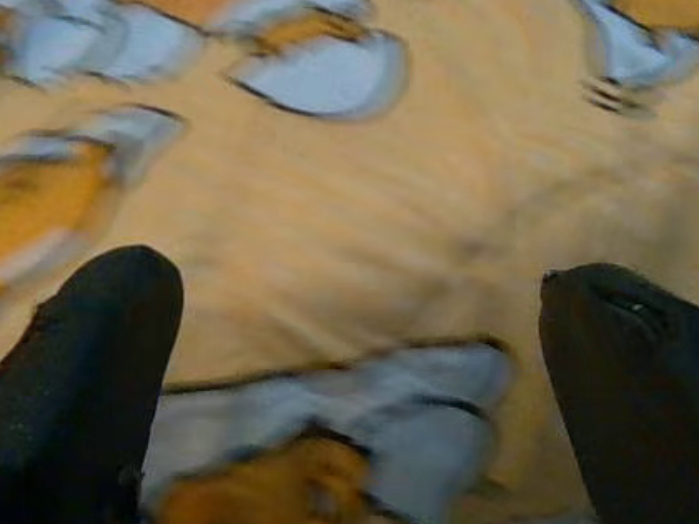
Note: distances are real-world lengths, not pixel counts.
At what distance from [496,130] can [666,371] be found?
368mm

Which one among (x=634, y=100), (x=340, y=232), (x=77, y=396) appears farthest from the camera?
(x=634, y=100)

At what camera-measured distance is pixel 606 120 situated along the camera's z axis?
427 mm

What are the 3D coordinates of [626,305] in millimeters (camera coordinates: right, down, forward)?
(33, 5, 84)

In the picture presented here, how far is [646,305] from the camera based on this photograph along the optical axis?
0.08 meters

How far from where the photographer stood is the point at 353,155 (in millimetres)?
417

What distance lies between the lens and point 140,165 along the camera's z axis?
1.344 feet

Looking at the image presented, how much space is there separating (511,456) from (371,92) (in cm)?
25.1

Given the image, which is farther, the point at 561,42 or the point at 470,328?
the point at 561,42

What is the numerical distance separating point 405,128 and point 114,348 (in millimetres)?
374

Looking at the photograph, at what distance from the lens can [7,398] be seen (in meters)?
0.06

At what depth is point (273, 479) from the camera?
369mm

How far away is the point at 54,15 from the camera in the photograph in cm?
61.5

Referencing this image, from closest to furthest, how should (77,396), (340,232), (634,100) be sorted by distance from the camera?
(77,396)
(340,232)
(634,100)

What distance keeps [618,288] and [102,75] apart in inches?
19.58

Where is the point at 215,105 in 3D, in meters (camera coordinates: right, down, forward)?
(-0.093, -0.109, 0.465)

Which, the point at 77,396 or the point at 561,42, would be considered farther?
the point at 561,42

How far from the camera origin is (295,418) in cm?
36.5

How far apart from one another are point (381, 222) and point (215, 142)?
127 mm

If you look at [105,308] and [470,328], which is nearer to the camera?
[105,308]

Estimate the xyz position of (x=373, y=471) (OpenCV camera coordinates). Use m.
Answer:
(0.013, 0.117, 0.385)

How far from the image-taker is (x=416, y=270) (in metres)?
0.38

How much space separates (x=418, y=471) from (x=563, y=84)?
26.5 centimetres
